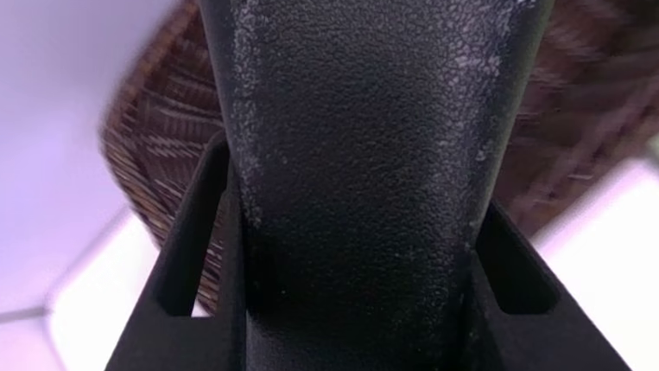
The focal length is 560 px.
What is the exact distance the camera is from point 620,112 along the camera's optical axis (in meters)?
0.210

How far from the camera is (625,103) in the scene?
211 mm

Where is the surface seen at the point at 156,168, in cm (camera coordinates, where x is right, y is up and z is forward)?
(-9.7, 1.0, 30.7)

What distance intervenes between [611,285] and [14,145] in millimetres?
336

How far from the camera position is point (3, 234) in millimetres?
366

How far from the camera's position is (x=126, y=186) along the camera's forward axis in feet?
0.991

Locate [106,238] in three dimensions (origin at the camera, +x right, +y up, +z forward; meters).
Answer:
(-0.185, -0.044, 0.452)

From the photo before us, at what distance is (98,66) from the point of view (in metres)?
0.296

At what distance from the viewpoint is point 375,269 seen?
0.089 m

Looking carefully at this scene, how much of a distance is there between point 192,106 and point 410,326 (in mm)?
260

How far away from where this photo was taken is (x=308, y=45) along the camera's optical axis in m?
0.071

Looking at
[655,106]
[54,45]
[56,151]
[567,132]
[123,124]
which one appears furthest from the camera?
[56,151]

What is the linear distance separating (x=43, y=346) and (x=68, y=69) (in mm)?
265

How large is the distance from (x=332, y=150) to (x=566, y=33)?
0.872ft

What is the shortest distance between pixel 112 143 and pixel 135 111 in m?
0.023

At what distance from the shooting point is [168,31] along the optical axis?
0.938 ft

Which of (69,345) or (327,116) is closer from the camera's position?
(327,116)

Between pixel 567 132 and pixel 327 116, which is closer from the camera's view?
pixel 327 116

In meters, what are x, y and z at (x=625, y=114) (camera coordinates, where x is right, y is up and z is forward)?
(0.106, 0.026, 0.206)

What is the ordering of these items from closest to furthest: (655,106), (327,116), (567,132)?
(327,116), (655,106), (567,132)

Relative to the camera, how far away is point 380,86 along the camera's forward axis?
73 millimetres

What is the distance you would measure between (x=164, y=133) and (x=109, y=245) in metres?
0.184

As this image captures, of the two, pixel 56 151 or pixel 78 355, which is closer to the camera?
pixel 56 151
